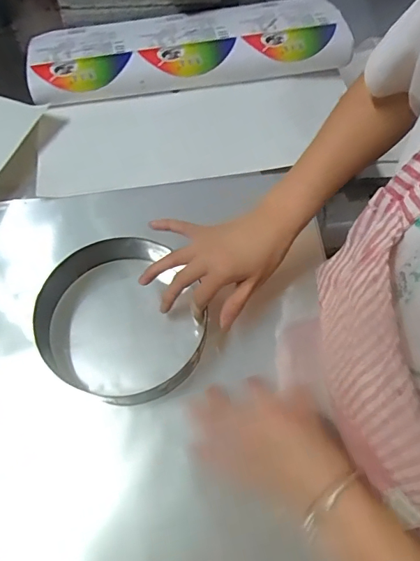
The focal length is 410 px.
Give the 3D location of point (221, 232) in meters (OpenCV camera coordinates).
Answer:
(0.012, -0.050, 0.440)

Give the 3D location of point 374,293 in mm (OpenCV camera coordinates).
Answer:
(100, 8, 253)

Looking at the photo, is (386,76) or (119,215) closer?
(386,76)

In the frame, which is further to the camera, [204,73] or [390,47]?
[204,73]

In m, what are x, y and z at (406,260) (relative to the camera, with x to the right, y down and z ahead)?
(0.116, -0.011, 0.246)

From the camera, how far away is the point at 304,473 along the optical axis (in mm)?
346

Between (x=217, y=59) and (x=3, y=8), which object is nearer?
(x=217, y=59)

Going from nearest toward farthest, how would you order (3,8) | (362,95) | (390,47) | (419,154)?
1. (419,154)
2. (390,47)
3. (362,95)
4. (3,8)

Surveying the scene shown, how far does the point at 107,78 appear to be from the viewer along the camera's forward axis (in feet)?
2.050

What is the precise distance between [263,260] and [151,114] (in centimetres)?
36.4

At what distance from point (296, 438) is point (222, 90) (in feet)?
1.743

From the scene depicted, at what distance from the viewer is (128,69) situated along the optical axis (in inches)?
24.72

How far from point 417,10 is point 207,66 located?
1.164ft

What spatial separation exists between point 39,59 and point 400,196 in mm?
607

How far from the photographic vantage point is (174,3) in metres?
0.700

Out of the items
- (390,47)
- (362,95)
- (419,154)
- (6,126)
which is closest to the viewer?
(419,154)

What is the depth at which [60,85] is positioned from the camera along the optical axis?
62.0cm

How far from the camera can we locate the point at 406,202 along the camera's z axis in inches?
9.93

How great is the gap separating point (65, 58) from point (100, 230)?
0.280 meters

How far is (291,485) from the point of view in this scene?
0.354m

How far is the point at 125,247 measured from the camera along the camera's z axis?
487mm

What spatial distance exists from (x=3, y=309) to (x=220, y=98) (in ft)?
1.473

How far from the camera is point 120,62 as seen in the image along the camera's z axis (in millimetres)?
631
